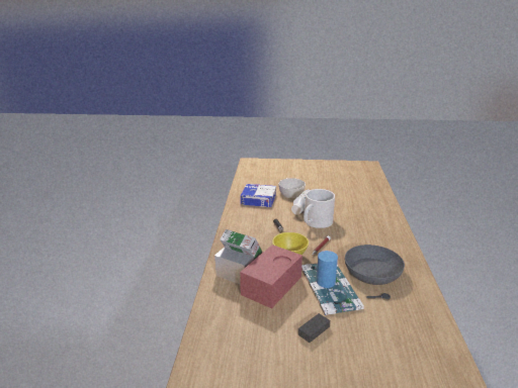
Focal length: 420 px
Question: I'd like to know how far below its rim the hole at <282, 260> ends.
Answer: 4 mm

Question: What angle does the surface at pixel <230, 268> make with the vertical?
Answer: 0 degrees

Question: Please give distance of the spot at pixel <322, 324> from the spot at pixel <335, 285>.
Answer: 138 mm

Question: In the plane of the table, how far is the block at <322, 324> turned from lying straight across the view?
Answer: 43 degrees

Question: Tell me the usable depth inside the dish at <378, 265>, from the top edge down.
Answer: 29 mm

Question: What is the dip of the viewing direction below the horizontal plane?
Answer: 26 degrees

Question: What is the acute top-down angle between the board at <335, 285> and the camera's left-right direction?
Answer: 78 degrees

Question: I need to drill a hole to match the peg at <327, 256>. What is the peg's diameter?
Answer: 42 mm

